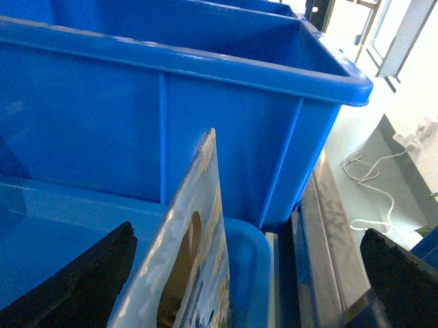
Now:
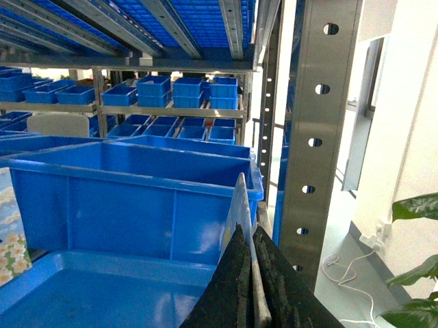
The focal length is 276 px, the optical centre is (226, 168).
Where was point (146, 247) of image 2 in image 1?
[116, 175]
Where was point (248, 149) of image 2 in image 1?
[287, 6]
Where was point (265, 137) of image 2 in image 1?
out of view
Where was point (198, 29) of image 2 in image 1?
out of view
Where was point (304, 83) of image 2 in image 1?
out of view
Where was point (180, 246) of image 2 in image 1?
[178, 178]
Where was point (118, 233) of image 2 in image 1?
[60, 148]
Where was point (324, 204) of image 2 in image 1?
out of view
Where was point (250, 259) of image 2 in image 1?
on the gripper
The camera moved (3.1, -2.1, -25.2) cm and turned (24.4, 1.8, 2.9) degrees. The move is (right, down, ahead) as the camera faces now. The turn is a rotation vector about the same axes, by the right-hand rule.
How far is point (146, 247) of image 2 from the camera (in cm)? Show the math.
In image 1: (116, 175)
Lens distortion: small
Without the rotation = (116, 175) rotated by (-24.4, -1.8, -2.9) degrees = (96, 310)
Shift in y = 310 - 247 = 63 px
Pixels from centre = 310 - 168 = 142 px
Depth = (focal length · move down - pixels from centre · move ahead) / shift = (276 · (-2.1) - 142 · (-25.2)) / 63 = (-579.6 - (-3578.4)) / 63 = 2998.8 / 63 = 47.6 cm
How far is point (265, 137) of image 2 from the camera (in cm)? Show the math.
In image 1: out of view, so can't triangulate
Depth by eye ≈ 89.7 cm
